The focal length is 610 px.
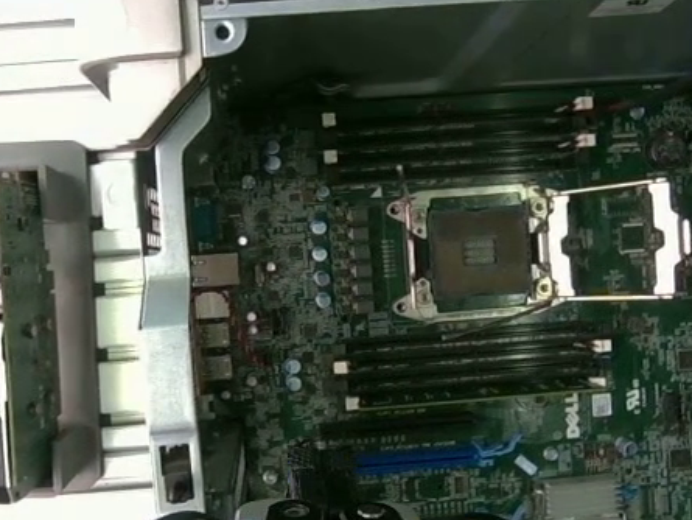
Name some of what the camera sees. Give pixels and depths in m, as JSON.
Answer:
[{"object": "open processor socket", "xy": [475, 254], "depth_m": 0.361}, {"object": "gpu", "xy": [28, 326], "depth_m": 0.291}]

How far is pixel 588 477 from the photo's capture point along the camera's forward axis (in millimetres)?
368

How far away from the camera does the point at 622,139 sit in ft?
1.228

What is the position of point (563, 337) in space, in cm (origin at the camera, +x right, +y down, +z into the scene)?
(12.5, 4.5, 36.5)

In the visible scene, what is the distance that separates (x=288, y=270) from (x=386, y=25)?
15.9cm

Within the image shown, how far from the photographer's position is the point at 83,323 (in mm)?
351

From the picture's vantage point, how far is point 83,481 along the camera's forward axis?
342 mm

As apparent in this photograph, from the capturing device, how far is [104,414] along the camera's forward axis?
14.04 inches

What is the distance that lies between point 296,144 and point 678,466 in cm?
29.5

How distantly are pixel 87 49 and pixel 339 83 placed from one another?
154mm

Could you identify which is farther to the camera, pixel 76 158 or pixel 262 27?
pixel 76 158

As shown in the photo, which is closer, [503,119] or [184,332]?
[184,332]

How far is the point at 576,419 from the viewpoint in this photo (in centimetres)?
37.0

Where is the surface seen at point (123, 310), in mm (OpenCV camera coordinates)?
(-135, 31, 359)

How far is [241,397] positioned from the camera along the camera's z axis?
1.132 feet

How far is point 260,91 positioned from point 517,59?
12.8 centimetres

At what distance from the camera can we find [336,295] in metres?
0.353

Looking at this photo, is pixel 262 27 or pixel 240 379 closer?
pixel 262 27
